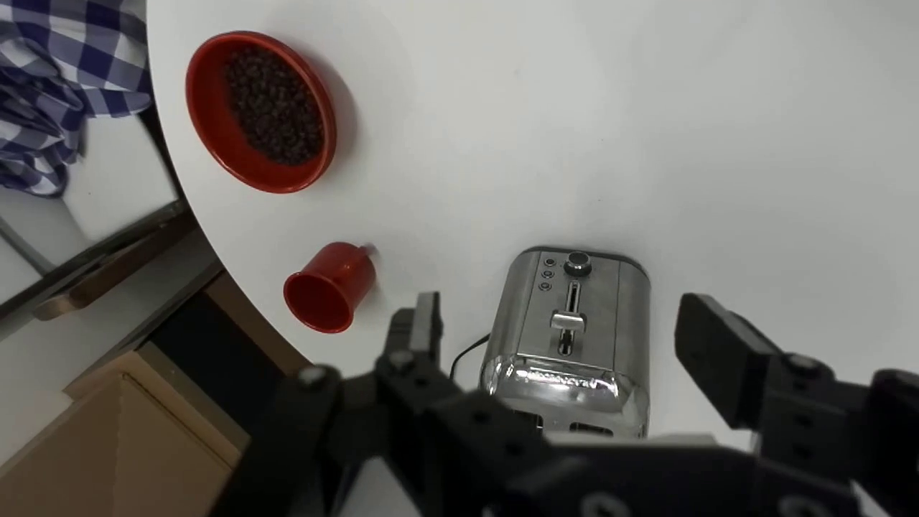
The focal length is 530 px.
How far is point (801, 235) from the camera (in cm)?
49.7
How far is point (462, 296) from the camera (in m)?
0.672
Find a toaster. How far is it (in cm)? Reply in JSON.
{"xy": [596, 344], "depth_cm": 46.4}
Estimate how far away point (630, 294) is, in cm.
50.9
